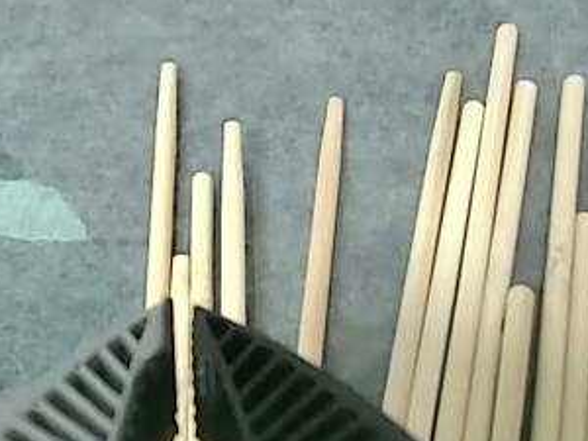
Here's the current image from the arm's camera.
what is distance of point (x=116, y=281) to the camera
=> about 0.218 m
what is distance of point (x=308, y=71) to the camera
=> about 0.240 m
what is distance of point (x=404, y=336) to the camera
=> about 0.199 m
